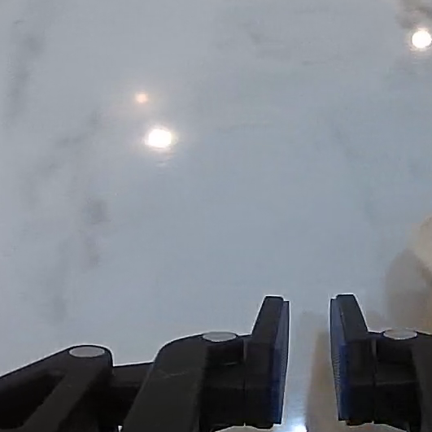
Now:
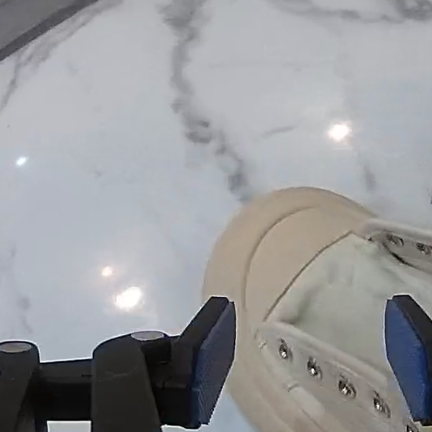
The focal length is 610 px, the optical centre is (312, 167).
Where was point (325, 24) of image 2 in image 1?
out of view
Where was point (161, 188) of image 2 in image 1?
[354, 88]
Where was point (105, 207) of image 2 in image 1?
[260, 90]
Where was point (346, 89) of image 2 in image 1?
out of view
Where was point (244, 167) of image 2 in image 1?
out of view
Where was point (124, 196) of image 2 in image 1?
[294, 82]
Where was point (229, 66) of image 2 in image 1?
out of view
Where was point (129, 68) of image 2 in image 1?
out of view
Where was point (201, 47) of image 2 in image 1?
out of view
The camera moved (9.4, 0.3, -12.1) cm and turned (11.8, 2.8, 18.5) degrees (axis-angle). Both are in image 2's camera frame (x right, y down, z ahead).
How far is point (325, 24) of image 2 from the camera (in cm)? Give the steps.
Same point in image 1: out of view, so can't triangulate
Estimated depth ≈ 45.5 cm
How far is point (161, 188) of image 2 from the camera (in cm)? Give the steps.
Same point in image 1: (354, 88)
Lens distortion: small
Corrected for the turn = (354, 88) rotated by (-11.8, -2.8, -18.5) degrees = (317, 208)
Shift in x = 317 - 161 = 156 px
Pixels from centre = 317 - 312 = 5 px
Depth = (focal length * move right - pixels from centre * move ahead) / shift = (610 * 9.4 - 5 * (-12.1)) / 156 = (5734 - (-60.5)) / 156 = 5794.5 / 156 = 37.1 cm
